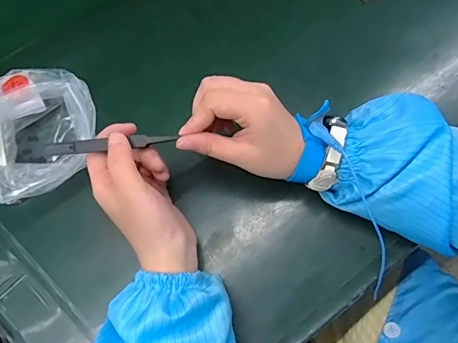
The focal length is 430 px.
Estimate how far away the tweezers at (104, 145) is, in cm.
31.9
